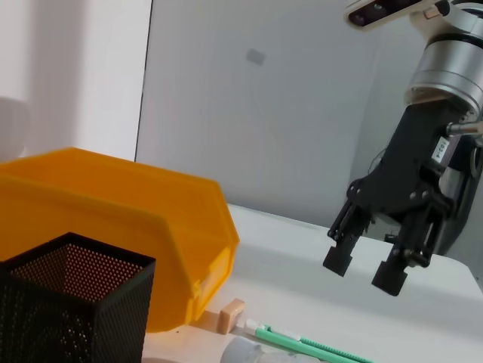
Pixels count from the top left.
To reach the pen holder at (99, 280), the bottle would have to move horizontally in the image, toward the left.
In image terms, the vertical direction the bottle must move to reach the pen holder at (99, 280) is up.
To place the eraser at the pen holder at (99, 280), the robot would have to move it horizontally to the left in the image.
